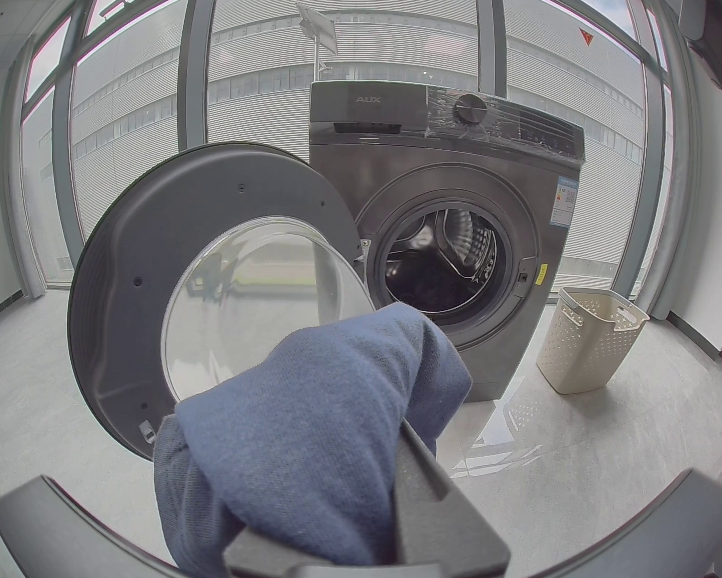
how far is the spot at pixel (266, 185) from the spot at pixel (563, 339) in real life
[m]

~1.004 m

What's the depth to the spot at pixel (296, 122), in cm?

Around 99.4 cm.

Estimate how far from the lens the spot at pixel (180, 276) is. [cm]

It's about 17.8 cm away.

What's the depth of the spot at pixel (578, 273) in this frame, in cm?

Looks like 133.7 cm.

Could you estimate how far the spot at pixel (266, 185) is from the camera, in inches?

Roughly 9.1 in from the viewpoint.

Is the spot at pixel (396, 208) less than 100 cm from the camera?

Yes.

